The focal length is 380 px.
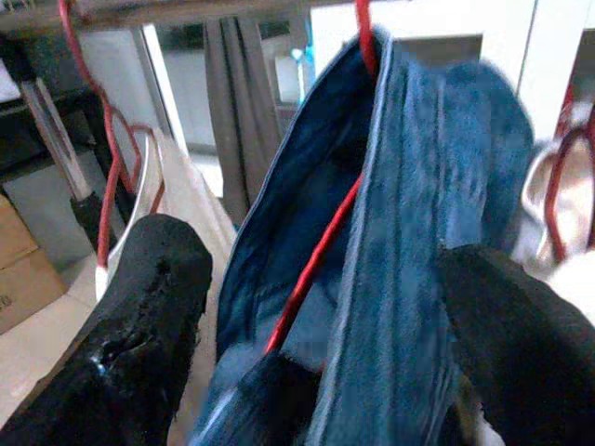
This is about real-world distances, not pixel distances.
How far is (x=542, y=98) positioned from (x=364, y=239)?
22.71 inches

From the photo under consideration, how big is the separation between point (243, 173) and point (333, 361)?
1115 millimetres

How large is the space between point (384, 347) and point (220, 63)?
1074 mm

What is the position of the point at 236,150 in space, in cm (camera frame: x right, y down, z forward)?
(-18.6, -20.6, 113.6)

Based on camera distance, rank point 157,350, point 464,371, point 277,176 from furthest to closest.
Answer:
point 277,176, point 464,371, point 157,350

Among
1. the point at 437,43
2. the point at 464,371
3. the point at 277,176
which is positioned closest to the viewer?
the point at 464,371

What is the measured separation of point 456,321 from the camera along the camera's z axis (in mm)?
93

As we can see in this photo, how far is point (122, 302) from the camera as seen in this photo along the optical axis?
6.5 centimetres

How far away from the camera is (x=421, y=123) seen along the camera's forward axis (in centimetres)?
12.9

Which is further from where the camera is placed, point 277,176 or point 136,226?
point 277,176

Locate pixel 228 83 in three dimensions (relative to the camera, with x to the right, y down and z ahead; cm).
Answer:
(-19.7, -38.3, 105.6)

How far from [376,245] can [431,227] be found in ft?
0.088

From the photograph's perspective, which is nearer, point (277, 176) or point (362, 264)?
point (362, 264)

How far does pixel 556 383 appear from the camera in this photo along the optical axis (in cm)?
6.3

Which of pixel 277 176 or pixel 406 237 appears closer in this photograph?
pixel 406 237

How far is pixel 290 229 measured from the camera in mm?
230

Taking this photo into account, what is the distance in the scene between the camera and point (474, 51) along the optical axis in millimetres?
559

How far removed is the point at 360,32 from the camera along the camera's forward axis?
142 millimetres

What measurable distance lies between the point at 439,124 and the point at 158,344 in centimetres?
11.8

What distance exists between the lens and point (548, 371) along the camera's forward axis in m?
0.065

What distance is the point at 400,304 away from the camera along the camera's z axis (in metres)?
0.104

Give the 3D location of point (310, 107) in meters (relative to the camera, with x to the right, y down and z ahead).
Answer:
(0.006, -0.054, 0.181)
